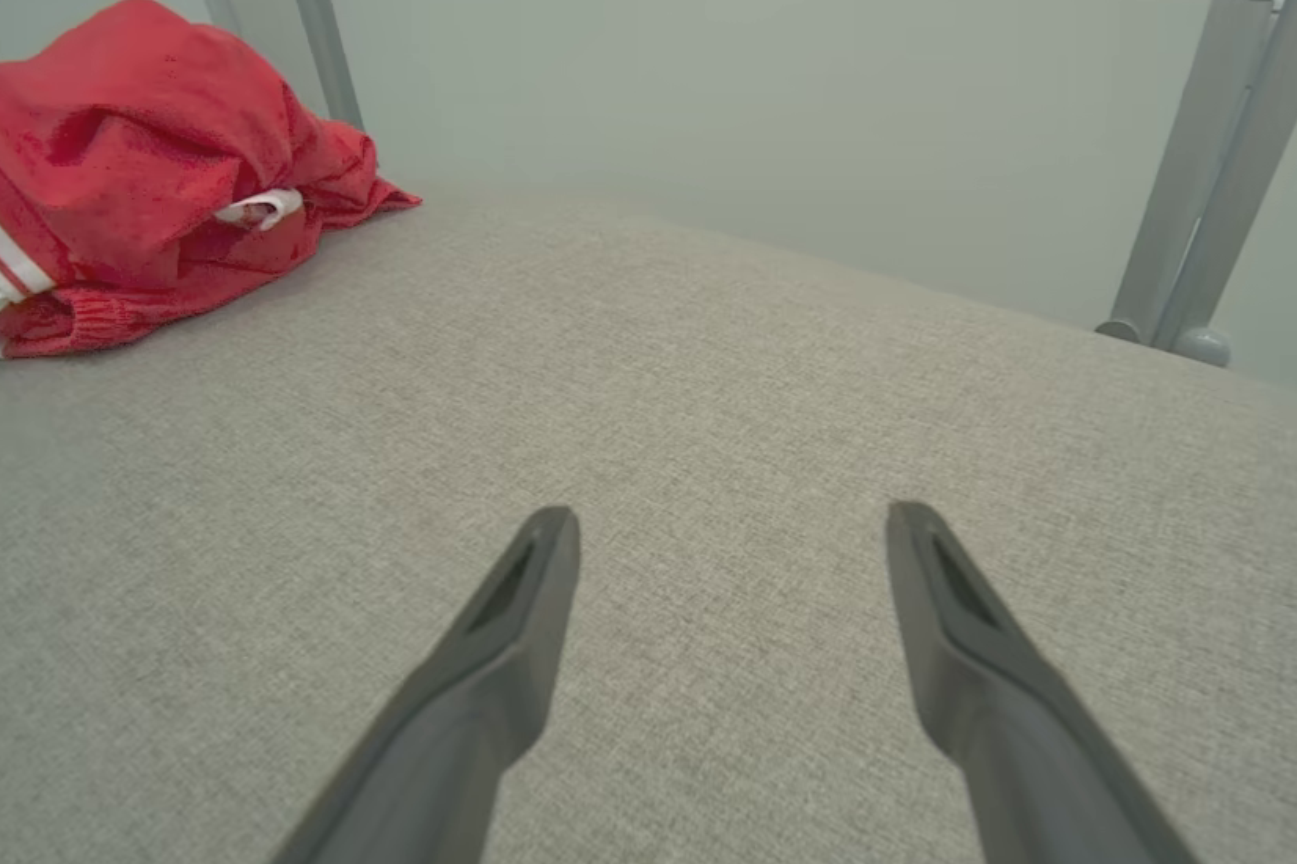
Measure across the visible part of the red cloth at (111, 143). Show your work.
Actual size ≈ 12.6 cm
Opposite edges: (60, 38), (193, 314)
Size in the image = √((193 − 60)² + (314 − 38)²) = 306 px
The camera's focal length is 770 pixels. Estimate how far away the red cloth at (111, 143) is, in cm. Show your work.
Distance = focal length × actual size / size in the image = 770 × 12.6 / 306 = 31.7 cm
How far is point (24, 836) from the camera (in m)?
0.16
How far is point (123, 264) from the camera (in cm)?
30.5
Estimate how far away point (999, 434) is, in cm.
25.6
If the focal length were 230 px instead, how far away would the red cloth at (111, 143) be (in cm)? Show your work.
Distance = focal length × actual size / size in the image = 230 × 12.6 / 306 = 9.5 cm
